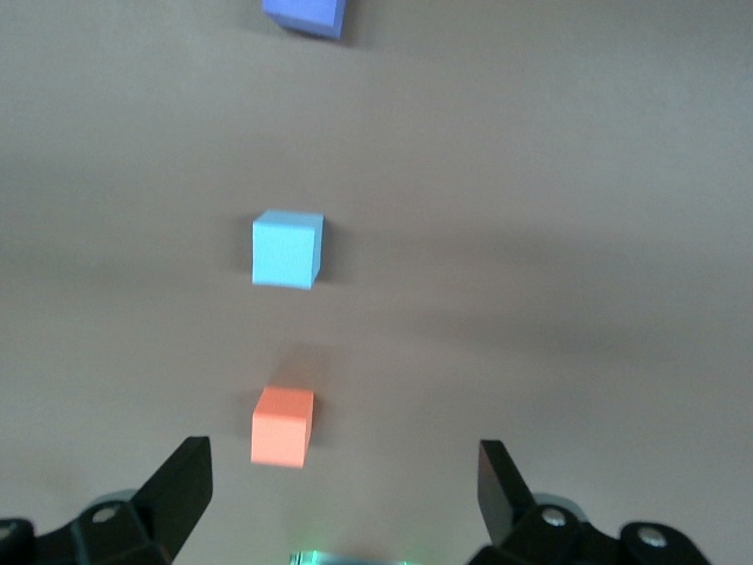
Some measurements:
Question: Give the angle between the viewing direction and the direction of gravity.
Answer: Around 19°

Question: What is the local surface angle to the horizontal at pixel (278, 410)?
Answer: Around 89°

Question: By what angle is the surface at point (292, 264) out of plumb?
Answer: Around 87°

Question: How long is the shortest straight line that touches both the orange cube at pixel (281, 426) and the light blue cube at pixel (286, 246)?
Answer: Around 154 millimetres

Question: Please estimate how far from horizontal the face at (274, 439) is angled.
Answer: Around 3°

